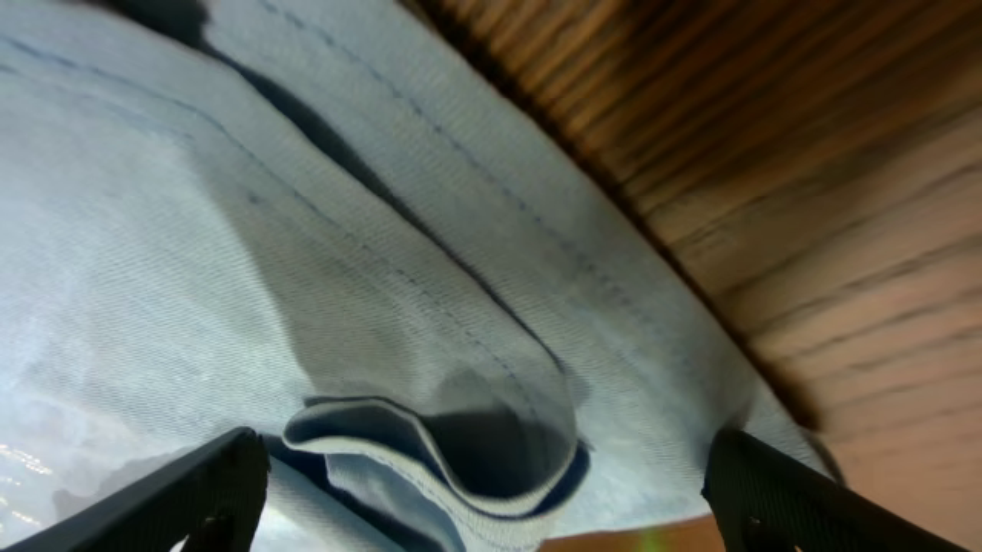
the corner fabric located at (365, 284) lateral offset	0.02 m to the left
